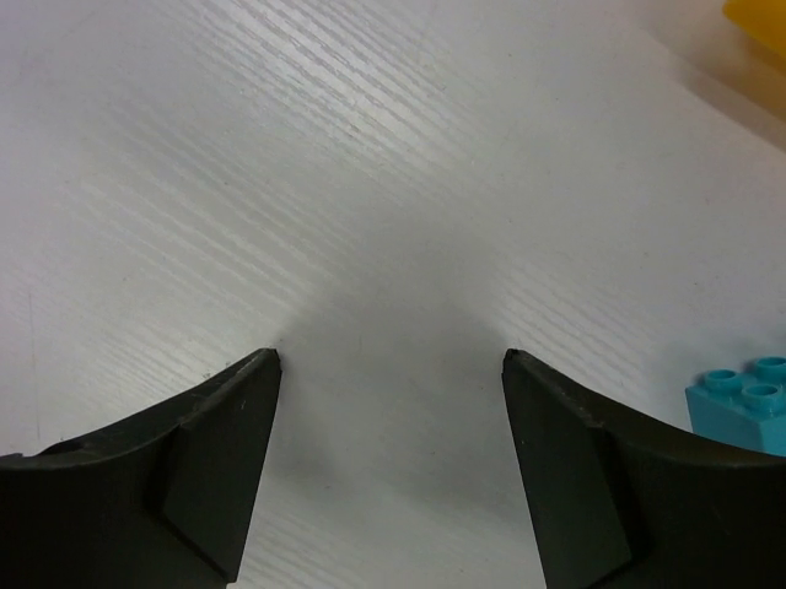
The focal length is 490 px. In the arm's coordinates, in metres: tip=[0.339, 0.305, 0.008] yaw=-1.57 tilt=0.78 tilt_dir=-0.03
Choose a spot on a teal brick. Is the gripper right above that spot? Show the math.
Teal brick: at (743, 399)
Where the gripper would land: (388, 357)
Error right in the image ≈ 0.099 m
Error up in the image ≈ -0.009 m
Image right, in the arm's axes = (cos(yaw), sin(yaw)) = (cos(-1.57), sin(-1.57)) = (0.001, -1.000)
Image up, in the arm's axes = (-sin(yaw), cos(yaw)) = (1.000, 0.001)
Move = error right * image right + error up * image up = 0.099 * (0.001, -1.000) + (-0.009) * (1.000, 0.001) = (-0.009, -0.099) m
Goal = tip + move = (0.339, 0.305) + (-0.009, -0.099) = (0.330, 0.206) m
Length of the move = sqrt((-0.009)^2 + (-0.099)^2) = 0.099 m
Lined up (within 0.02 m)? 0.099 >= 0.02, so no
